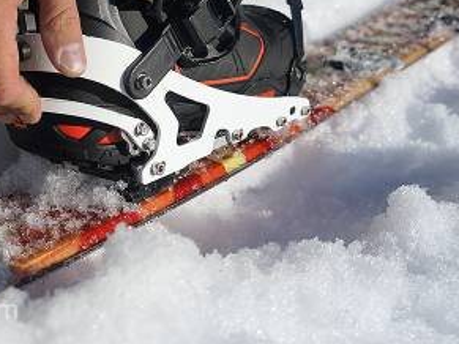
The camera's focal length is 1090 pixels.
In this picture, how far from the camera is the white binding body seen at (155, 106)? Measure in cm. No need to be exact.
About 71cm
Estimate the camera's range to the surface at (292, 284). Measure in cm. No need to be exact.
About 67cm
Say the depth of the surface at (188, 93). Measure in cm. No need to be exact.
About 73cm
